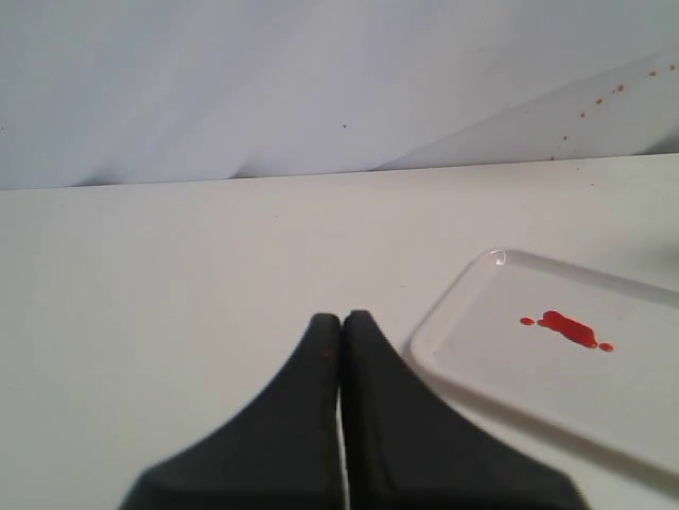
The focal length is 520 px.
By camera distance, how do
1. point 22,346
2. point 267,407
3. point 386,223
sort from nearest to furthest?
point 267,407 → point 22,346 → point 386,223

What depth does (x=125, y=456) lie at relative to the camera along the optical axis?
13.35 inches

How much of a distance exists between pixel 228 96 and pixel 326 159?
0.159m

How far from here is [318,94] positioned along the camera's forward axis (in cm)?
69.8

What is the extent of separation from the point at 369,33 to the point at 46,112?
1.468ft

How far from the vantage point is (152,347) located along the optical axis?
1.417 feet

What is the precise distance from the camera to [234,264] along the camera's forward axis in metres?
0.542

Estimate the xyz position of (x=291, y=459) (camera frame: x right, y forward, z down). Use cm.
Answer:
(-0.6, 6.3, 2.7)

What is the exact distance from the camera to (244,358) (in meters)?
0.412

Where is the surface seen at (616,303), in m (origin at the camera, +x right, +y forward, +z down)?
(0.234, 0.441, 0.060)

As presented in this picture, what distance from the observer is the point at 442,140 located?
2.410ft

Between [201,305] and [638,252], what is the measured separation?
0.415 meters

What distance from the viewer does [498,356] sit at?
0.395 metres

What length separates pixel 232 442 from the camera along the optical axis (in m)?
0.068

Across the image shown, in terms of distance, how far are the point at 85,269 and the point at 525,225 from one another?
0.472 m

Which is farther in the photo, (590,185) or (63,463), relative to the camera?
(590,185)

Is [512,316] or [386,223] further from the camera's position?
[386,223]

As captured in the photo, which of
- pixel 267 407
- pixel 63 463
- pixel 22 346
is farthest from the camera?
pixel 22 346

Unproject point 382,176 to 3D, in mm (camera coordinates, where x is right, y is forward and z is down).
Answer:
(63, 720, -75)

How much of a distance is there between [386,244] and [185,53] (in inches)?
14.34

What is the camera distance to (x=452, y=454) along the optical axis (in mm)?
65

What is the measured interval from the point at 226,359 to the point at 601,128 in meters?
0.596

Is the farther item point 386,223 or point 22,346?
point 386,223
